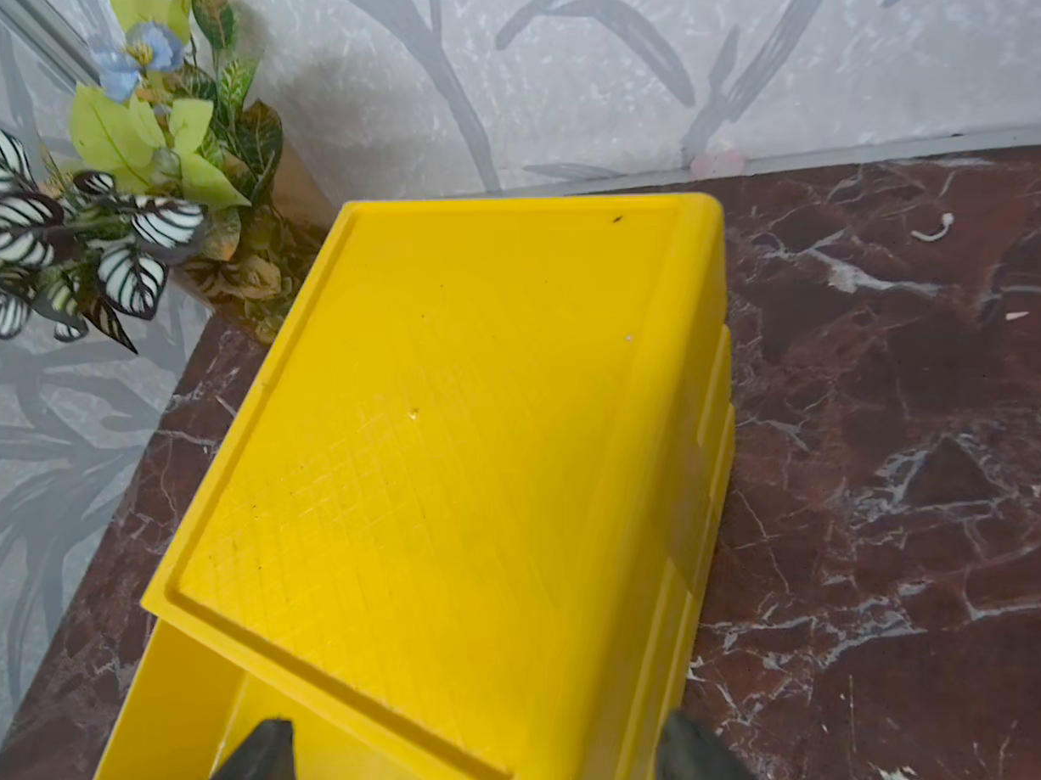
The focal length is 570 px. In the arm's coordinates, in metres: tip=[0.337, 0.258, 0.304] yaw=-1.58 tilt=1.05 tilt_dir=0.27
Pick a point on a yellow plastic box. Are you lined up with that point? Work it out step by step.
Yellow plastic box: pixel (429, 580)
Where the gripper would land if it went straight down: (595, 757)
Offset right in the image ≈ -0.050 m
Offset up in the image ≈ 0.049 m
Image right, in the arm's axes = (cos(yaw), sin(yaw)) = (cos(-1.58), sin(-1.58)) = (-0.009, -1.000)
Image up, in the arm's axes = (-sin(yaw), cos(yaw)) = (1.000, -0.009)
Move = offset right * image right + offset up * image up = -0.050 * (-0.009, -1.000) + 0.049 * (1.000, -0.009) = (0.049, 0.050) m
Goal = tip + move = (0.337, 0.258) + (0.049, 0.050) = (0.386, 0.308) m
Length of the move = sqrt(0.049^2 + 0.050^2) = 0.070 m
Lined up (within 0.02 m)? 0.070 >= 0.02, so no
